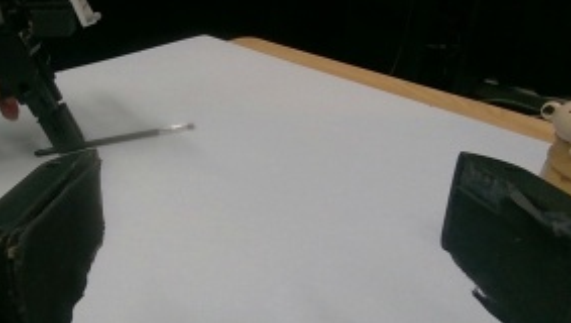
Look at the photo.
(1) How much larger is the depth of the spot at pixel [481, 83] than that of the spot at pixel [231, 283]? No need to be exact.
Solution: From the camera, the spot at pixel [481, 83] is more distant than the spot at pixel [231, 283] by 1.98 m.
(2) How much larger is the depth of the spot at pixel [303, 219] than that of the spot at pixel [527, 235]? No need to be exact.
Solution: From the camera, the spot at pixel [303, 219] is more distant than the spot at pixel [527, 235] by 0.24 m.
(3) How much larger is the depth of the spot at pixel [277, 249] than that of the spot at pixel [515, 237]? No need to be exact.
Solution: From the camera, the spot at pixel [277, 249] is more distant than the spot at pixel [515, 237] by 0.21 m.
(4) How far is the spot at pixel [220, 73] from me, looking through this camera? No need to be exact.
Solution: From where the picture was taken, the spot at pixel [220, 73] is about 0.56 m away.
